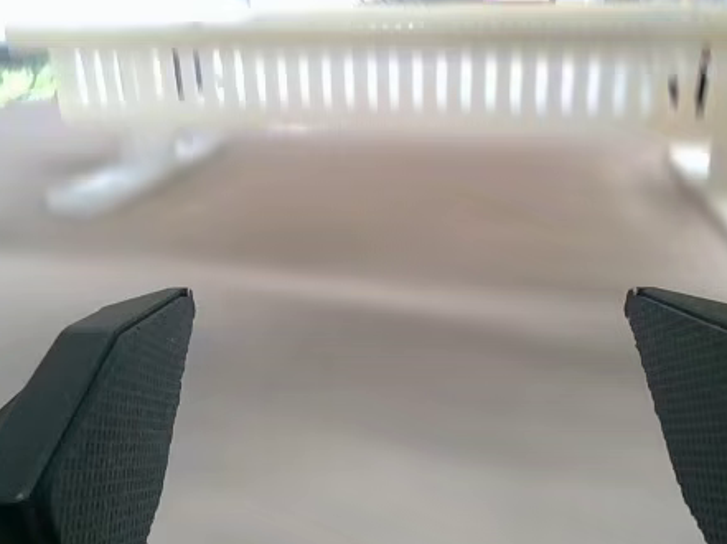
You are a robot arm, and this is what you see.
**Judging by depth only, is pixel x=658, y=81 nearer to the viewer than pixel x=157, y=449?**
Nope

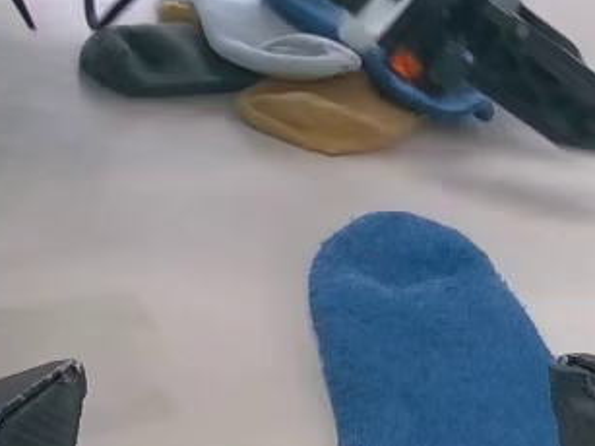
**Judging by depth only, is pixel x=0, y=398 nearer to the viewer than pixel x=194, y=377?**
Yep

